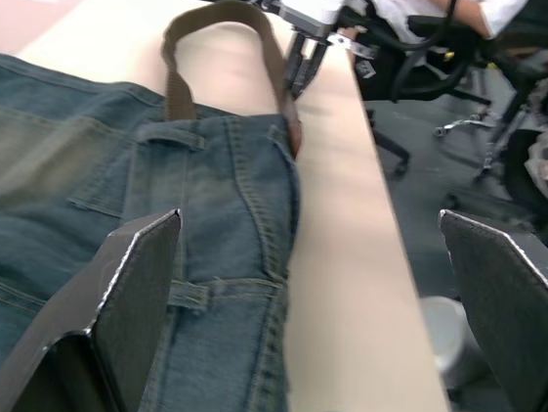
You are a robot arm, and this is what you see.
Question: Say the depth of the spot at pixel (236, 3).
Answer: 53.5 centimeters from the camera.

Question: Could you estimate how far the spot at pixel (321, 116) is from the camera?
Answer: 40.7 centimeters.

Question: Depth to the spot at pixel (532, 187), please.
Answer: 100.6 centimeters, roughly.

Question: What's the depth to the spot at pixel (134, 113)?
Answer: Its depth is about 36.0 centimeters.

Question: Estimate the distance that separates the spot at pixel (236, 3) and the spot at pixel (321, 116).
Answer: That's roughly 25.1 centimeters.

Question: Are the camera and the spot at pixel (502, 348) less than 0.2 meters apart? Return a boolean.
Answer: True

